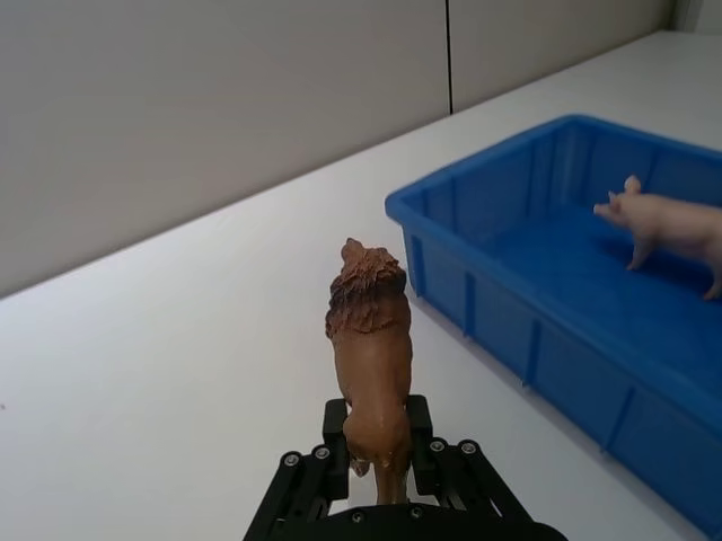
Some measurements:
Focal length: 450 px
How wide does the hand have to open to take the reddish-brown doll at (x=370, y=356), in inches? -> 1.1 inches.
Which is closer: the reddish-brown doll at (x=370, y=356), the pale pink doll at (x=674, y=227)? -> The reddish-brown doll.
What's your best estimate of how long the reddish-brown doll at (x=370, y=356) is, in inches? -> 3.2 inches.
